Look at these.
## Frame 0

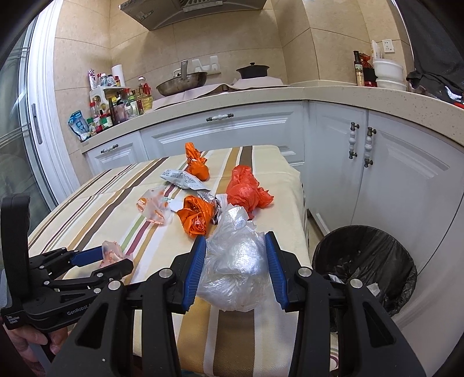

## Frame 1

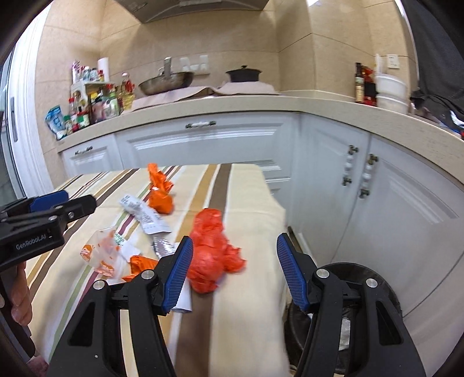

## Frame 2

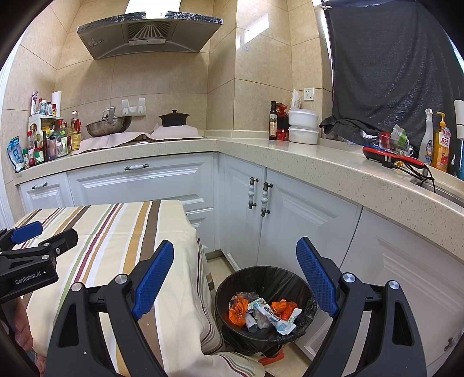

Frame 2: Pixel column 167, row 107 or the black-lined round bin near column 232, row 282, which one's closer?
black-lined round bin near column 232, row 282
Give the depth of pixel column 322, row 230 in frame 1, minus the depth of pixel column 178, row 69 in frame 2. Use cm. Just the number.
-47.3
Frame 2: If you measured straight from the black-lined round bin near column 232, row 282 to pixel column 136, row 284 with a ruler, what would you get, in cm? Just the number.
48.0
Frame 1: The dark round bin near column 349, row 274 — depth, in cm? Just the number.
35.0
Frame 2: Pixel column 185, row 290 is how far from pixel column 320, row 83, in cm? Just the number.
117.3
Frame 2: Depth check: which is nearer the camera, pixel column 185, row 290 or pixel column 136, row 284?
pixel column 136, row 284
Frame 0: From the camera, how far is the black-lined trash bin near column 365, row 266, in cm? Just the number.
35.5
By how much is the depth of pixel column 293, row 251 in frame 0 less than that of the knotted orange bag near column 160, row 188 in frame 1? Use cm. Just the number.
10.3
